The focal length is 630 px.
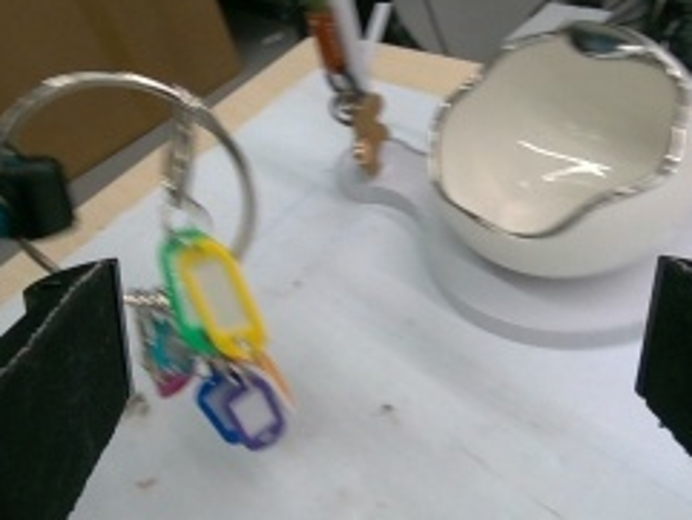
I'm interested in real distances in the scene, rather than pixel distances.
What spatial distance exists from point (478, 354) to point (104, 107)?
174.2 cm

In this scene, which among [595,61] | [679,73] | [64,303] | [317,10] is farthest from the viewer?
[317,10]

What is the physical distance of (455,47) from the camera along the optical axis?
74.43 inches

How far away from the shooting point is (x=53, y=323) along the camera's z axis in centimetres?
7.6

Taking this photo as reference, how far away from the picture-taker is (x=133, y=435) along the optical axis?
0.357 meters

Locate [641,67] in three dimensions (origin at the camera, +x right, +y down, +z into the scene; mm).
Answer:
(139, -91, 300)

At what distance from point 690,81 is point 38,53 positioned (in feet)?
5.617

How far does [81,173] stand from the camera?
184.7cm

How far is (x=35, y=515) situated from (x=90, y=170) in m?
1.947

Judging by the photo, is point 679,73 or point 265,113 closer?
point 679,73

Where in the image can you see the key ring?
(127,139)

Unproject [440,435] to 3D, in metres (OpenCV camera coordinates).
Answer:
(0.047, 0.087, 0.313)

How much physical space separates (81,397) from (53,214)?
0.490 feet

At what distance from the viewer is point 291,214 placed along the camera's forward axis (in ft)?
1.514

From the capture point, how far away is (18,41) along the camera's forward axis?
5.161ft

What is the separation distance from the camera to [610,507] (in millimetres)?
271

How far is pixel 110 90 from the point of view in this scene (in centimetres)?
180.2
